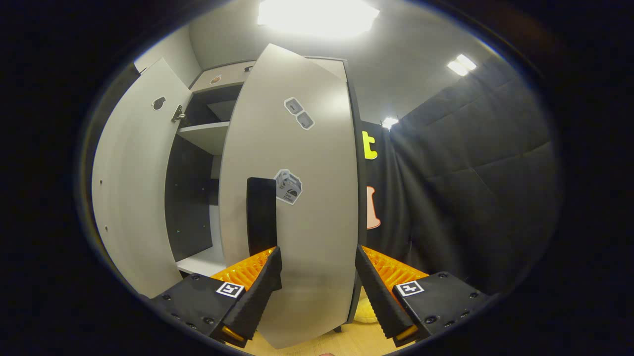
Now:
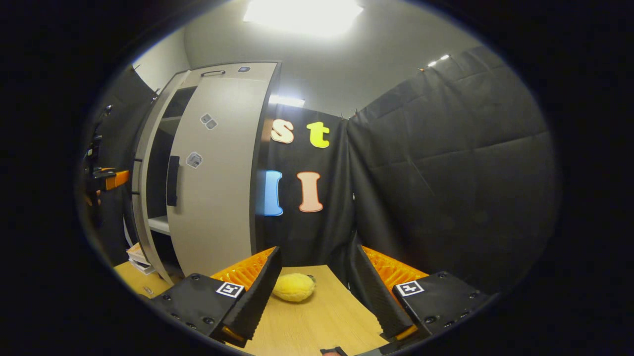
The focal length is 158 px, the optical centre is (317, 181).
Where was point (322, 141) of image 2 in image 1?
[370, 151]
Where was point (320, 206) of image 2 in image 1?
[378, 222]
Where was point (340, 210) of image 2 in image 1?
[395, 225]
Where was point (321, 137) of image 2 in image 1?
[369, 147]
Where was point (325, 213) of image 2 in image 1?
[381, 229]
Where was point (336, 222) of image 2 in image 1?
[393, 237]
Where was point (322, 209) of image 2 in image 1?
[380, 225]
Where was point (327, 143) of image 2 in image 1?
[375, 154]
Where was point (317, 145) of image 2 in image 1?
[367, 156]
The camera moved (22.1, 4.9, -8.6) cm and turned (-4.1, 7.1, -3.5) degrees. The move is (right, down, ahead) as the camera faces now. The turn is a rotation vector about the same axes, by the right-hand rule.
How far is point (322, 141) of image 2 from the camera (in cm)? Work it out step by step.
Match in image 1: (370, 151)
Lens distortion: too large to triangulate
Depth ≈ 110.3 cm
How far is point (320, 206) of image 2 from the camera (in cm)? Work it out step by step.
Match in image 1: (378, 222)
Lens distortion: too large to triangulate
Depth ≈ 99.1 cm
